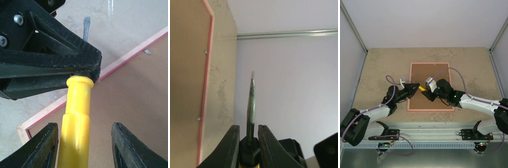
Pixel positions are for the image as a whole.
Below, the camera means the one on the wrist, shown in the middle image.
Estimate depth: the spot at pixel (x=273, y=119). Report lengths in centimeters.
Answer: 74.7 centimeters.
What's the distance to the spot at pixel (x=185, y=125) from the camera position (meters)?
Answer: Looks like 0.277 meters.
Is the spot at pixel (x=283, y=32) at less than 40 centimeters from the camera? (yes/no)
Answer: no
